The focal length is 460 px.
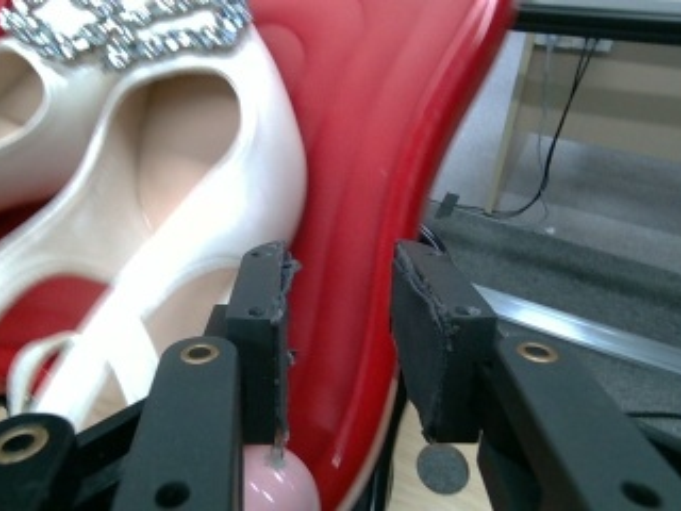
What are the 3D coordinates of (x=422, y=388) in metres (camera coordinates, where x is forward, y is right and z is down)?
(0.087, 0.015, 0.025)

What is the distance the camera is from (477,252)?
1542 mm

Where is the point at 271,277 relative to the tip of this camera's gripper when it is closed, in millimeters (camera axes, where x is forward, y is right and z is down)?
(-24, -13, -4)

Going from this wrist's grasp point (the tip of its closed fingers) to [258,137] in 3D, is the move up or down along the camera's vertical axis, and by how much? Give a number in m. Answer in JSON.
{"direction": "up", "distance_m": 0.051}

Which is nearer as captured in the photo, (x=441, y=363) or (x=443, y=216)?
(x=441, y=363)

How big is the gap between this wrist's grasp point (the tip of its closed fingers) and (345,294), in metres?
0.060

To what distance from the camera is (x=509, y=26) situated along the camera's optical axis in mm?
186

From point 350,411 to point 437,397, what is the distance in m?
0.074

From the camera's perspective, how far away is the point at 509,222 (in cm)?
163.6

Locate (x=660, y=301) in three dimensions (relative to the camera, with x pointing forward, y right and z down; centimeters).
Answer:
(139.5, 91.4, 13.1)

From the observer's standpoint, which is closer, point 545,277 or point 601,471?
point 601,471

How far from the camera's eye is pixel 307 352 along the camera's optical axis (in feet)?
0.562

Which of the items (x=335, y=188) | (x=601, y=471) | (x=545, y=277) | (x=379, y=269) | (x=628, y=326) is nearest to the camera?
(x=601, y=471)

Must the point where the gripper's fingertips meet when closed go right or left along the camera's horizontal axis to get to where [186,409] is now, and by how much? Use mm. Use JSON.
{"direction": "left", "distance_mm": 20}

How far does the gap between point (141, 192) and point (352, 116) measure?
0.101m

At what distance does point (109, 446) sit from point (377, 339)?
0.326 ft

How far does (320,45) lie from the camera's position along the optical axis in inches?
7.90

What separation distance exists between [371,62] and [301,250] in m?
0.083

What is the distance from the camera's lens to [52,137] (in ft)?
0.603

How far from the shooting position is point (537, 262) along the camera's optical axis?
1508 millimetres

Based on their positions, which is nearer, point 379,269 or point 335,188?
point 379,269

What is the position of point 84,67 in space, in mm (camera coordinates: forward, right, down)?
(184, -107, -79)

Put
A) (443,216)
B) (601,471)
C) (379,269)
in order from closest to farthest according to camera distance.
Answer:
(601,471) → (379,269) → (443,216)

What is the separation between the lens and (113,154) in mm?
194

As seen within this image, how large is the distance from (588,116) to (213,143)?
4.585 feet

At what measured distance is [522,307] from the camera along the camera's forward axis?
1.385m

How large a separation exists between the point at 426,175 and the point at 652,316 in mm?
1463
